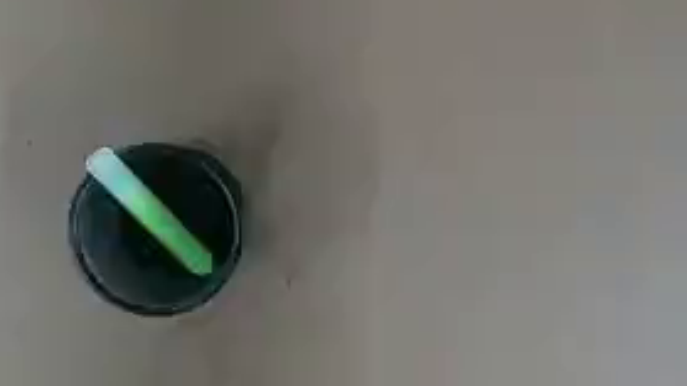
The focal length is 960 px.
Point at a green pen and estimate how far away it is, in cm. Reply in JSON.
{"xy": [107, 165], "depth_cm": 46.8}
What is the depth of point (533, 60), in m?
0.579
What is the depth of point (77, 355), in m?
0.591
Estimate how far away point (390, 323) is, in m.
0.593
